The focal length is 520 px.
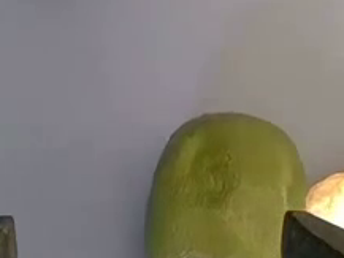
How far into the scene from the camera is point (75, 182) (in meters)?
0.199

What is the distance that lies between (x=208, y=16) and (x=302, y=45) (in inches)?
1.71

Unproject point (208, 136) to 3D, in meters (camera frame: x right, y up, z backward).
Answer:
(0.011, -0.003, -0.166)

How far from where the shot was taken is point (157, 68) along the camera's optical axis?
0.750 ft

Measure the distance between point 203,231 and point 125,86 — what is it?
92 mm

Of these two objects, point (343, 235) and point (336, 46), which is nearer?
point (343, 235)

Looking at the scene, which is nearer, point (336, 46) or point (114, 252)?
point (114, 252)

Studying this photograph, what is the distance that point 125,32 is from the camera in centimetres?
23.6

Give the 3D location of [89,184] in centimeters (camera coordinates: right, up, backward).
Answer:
(-3.3, -2.2, -20.0)

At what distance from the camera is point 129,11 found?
242mm

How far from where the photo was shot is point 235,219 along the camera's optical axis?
5.96 inches

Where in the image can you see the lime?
(222,214)

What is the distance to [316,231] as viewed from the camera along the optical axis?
97mm

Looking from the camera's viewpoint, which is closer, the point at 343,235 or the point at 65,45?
the point at 343,235

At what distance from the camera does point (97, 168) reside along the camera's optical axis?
0.203m

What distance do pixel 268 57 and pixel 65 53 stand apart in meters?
0.090

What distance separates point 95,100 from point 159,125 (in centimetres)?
2.9

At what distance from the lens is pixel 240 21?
0.805 feet
